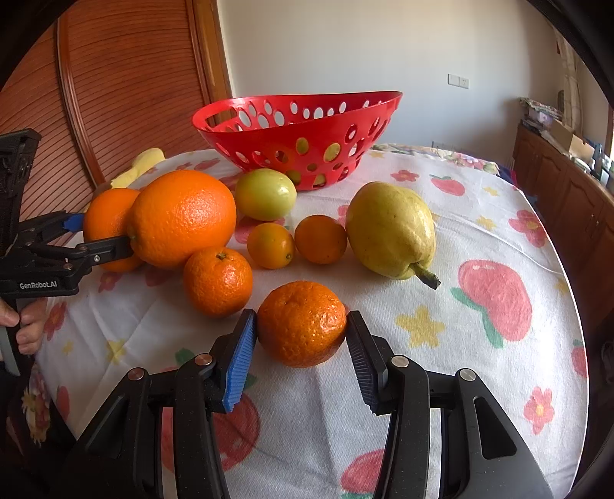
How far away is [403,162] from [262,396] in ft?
1.07

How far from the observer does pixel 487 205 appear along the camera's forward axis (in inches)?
8.33

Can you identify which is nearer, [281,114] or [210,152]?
[281,114]

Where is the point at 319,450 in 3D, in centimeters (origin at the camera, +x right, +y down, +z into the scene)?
(0.9, 9.5, 8.5)

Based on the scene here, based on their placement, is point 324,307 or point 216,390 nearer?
point 216,390

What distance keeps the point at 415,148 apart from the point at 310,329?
1.21 metres

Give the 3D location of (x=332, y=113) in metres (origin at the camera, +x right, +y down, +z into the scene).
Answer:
(0.050, -0.218, 0.317)

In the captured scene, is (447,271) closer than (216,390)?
No

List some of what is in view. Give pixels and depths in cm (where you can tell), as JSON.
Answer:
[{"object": "wooden cabinet", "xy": [568, 184]}, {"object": "green-yellow round fruit", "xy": [266, 194], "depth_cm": 19.3}, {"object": "red perforated basket", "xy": [269, 146], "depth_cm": 17.9}, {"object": "mandarin", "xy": [301, 324], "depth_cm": 10.0}, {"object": "yellow pear", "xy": [392, 230], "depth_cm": 12.8}]

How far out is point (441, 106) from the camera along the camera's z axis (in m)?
1.31

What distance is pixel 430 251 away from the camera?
127 millimetres

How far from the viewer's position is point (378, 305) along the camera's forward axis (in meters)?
0.14

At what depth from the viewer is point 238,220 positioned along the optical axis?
0.748 ft

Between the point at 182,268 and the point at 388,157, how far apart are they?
0.31 metres

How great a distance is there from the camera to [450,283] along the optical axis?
0.483 feet

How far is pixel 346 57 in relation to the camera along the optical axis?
4.298ft

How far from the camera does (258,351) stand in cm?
12.9

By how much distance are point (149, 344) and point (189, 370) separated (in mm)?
97
